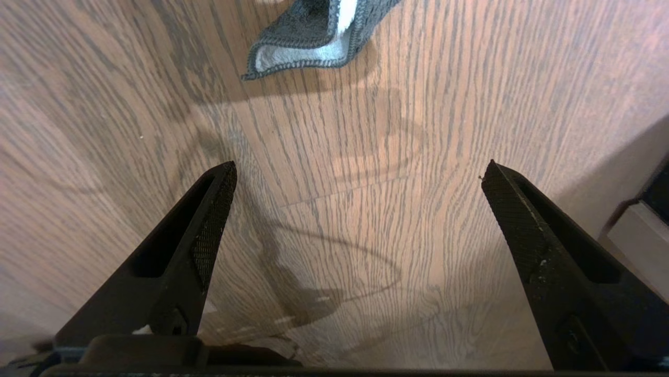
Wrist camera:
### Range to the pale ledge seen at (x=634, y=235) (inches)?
Roughly 14.5 in

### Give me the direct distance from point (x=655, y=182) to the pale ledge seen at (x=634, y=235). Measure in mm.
Roughly 62 mm

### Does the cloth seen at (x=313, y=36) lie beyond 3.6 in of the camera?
Yes

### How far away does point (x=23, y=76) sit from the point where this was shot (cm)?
Roughly 18.3 cm

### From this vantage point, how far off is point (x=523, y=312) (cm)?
Roughly 58.0 cm

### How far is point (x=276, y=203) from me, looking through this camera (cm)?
Roughly 28.5 cm

